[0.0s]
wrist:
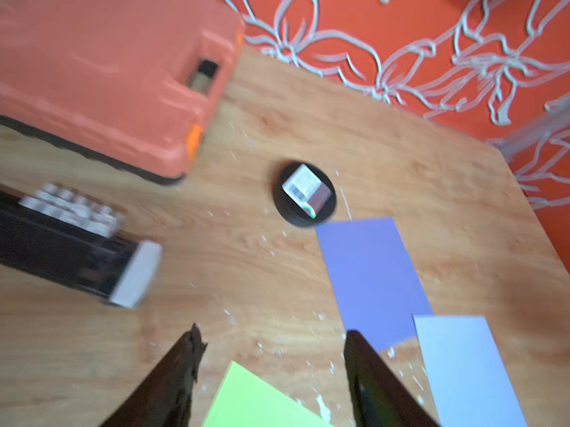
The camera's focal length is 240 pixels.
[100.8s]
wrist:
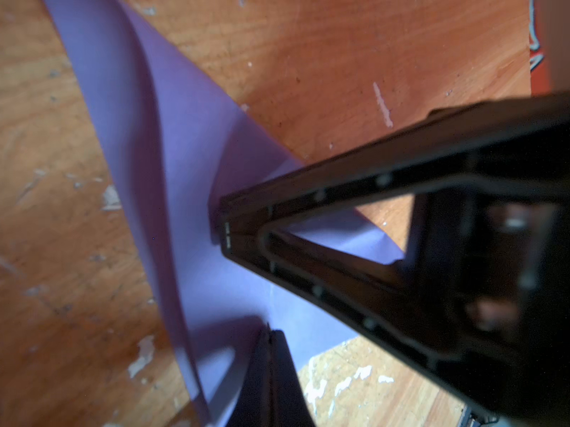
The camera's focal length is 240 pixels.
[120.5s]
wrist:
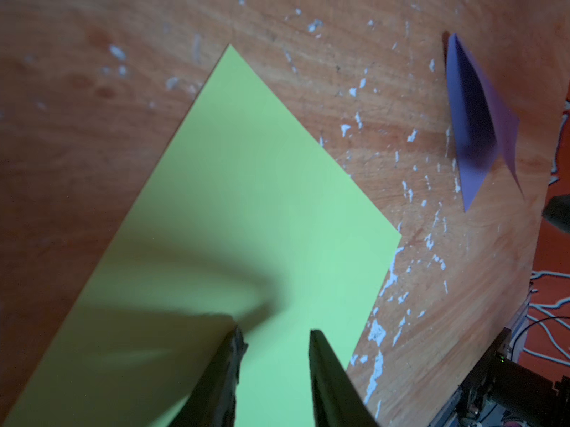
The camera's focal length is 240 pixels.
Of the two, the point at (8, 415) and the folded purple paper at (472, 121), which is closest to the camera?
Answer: point at (8, 415)
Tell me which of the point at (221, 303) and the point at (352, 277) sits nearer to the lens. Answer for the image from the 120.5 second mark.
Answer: point at (221, 303)
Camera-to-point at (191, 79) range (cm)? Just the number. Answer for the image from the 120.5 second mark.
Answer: 7.0
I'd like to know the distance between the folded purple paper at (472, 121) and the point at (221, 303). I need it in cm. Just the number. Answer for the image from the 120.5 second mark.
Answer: 23.5
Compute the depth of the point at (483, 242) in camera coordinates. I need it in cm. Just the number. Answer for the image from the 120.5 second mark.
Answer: 27.7
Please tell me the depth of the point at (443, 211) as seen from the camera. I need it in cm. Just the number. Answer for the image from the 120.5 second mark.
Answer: 19.9
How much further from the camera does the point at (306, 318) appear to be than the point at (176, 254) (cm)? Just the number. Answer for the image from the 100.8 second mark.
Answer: 3.8
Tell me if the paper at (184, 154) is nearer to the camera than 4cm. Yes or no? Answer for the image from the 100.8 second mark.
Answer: No.
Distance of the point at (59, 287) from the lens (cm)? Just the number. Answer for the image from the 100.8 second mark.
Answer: 5.8
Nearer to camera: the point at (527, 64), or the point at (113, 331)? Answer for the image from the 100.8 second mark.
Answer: point at (113, 331)
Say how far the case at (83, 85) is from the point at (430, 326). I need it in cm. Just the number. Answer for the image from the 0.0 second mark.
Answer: 44.4
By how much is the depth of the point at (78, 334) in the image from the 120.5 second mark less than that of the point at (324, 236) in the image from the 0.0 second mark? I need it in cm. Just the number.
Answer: 24.3
